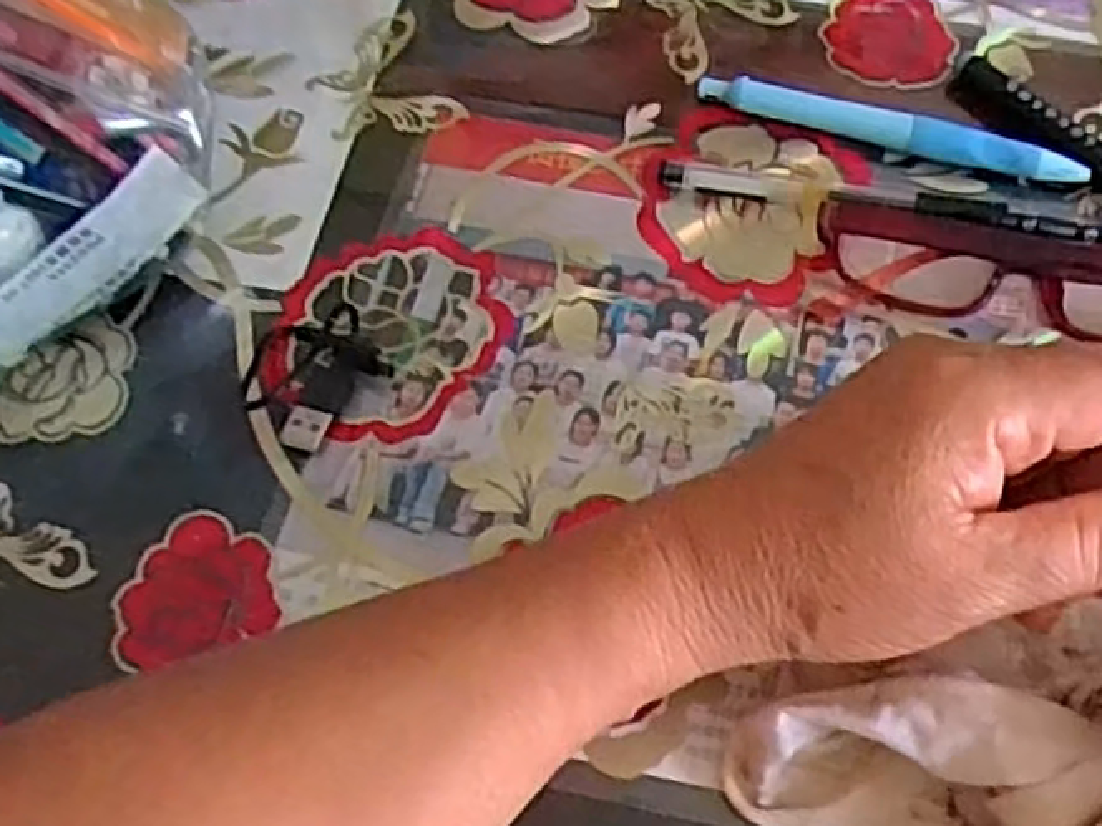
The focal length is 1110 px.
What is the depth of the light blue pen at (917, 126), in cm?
37.2
